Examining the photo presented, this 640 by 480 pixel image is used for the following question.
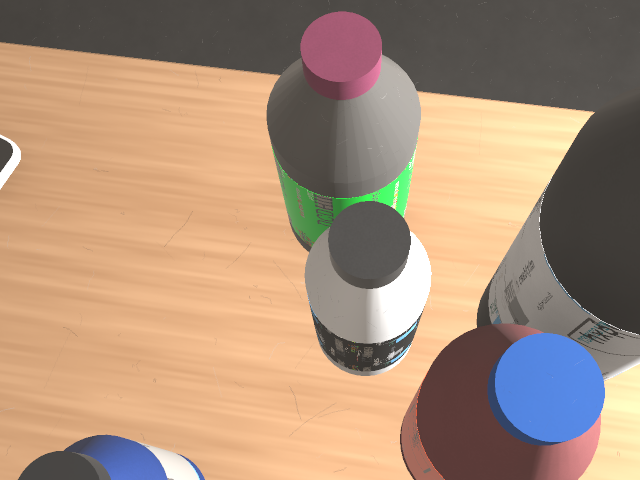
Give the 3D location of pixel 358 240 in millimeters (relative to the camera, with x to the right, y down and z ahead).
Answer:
(14, 0, 277)

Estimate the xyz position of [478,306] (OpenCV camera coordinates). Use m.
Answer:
(0.086, 0.036, 0.415)

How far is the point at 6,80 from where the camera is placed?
47.5 centimetres

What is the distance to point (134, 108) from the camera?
1.523ft

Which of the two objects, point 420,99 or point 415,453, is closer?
point 415,453

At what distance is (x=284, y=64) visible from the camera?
1.290 metres

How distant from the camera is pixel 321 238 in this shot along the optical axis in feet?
1.046

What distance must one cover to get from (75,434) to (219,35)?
3.344 ft

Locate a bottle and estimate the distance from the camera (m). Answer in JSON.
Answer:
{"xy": [342, 125], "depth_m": 0.300}

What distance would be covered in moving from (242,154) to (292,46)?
0.894 m

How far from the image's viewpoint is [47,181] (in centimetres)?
45.1

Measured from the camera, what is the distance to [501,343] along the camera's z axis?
0.251m

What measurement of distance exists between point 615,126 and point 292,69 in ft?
0.472

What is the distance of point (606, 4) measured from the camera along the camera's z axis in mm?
1300

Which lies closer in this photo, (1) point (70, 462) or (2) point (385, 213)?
(1) point (70, 462)

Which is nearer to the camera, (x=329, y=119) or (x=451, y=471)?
(x=451, y=471)

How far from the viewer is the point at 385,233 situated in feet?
0.911

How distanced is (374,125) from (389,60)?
40 millimetres
